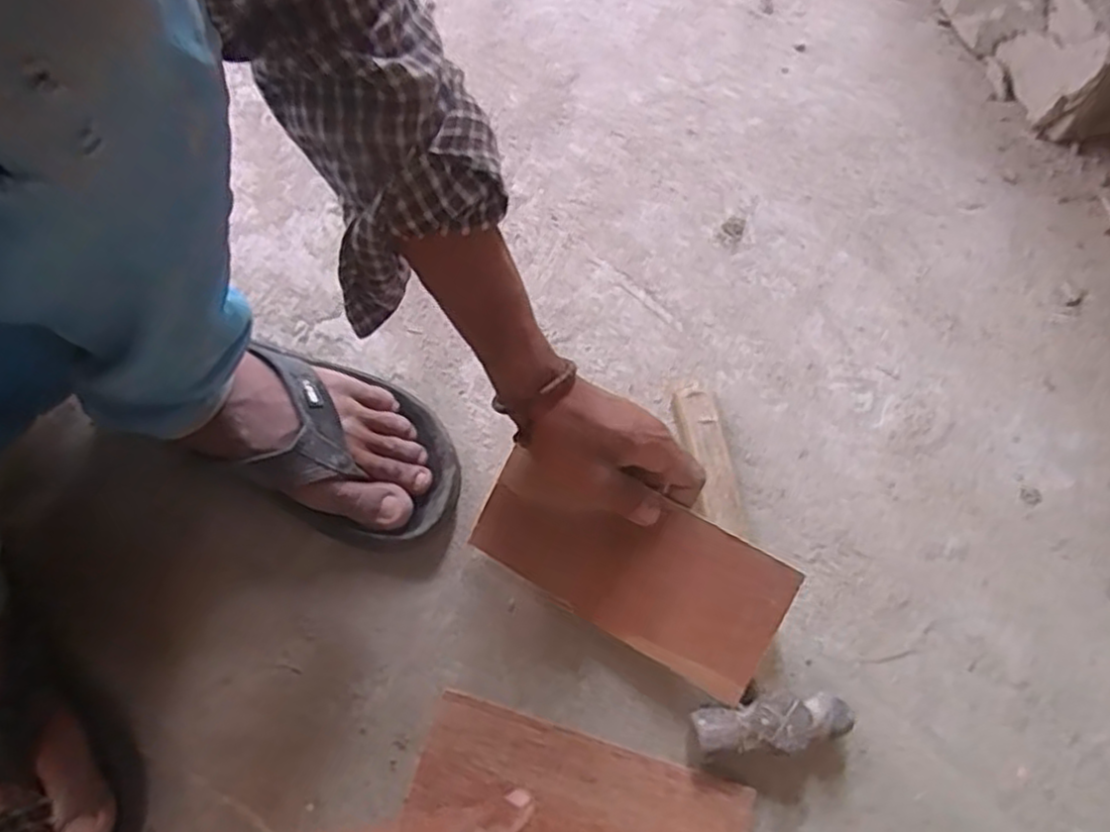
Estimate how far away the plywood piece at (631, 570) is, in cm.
46.2
